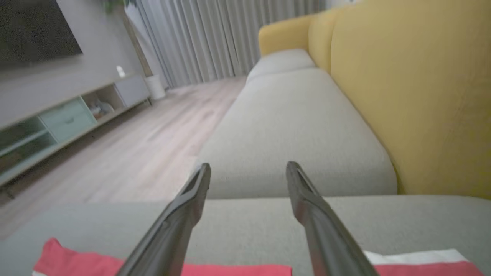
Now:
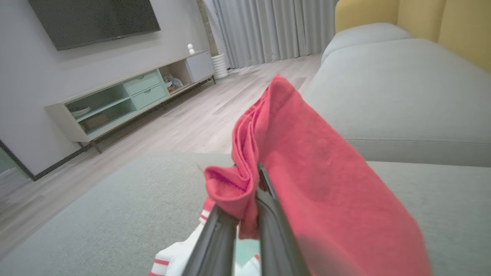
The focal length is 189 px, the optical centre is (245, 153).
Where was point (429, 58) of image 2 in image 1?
[311, 93]
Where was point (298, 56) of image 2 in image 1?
[234, 75]
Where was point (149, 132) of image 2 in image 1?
[74, 167]
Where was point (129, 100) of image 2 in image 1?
[46, 134]
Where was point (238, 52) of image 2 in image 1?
[175, 72]
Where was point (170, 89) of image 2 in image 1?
[98, 116]
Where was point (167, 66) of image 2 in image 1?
[92, 93]
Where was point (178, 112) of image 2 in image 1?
[109, 141]
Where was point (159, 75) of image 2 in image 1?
[83, 103]
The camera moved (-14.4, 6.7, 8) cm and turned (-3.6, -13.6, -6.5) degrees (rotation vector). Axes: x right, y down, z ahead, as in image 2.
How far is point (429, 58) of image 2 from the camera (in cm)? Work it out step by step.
Match in image 1: (311, 93)
Lens distortion: too large to triangulate
Estimated depth ≈ 62.6 cm
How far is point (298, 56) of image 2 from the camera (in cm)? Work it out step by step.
Match in image 1: (234, 75)
Lens distortion: small
With the camera's turn undone = (234, 75) rotated by (3.6, 13.6, 6.5) degrees = (290, 61)
Shift in x = 290 - 298 = -8 px, too small to triangulate
Estimated depth ≈ 319.6 cm
